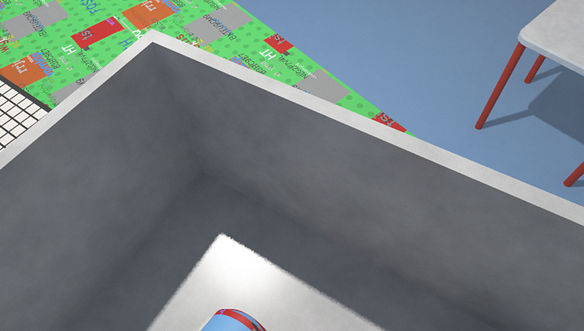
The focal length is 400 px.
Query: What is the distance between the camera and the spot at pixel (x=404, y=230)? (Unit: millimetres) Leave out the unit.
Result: 373
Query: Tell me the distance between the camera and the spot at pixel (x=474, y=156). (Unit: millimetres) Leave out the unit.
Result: 1592
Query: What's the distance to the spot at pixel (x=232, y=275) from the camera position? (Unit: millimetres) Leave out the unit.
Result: 465
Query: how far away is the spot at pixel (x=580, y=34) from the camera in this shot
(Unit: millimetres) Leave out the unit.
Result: 1285
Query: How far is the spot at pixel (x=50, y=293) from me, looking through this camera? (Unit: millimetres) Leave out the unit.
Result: 390
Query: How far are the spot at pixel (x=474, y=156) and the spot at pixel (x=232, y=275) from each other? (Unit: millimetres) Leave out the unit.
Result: 1386
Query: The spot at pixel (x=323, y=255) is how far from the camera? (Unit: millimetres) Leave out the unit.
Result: 474
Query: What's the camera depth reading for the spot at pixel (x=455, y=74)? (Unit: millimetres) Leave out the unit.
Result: 1851
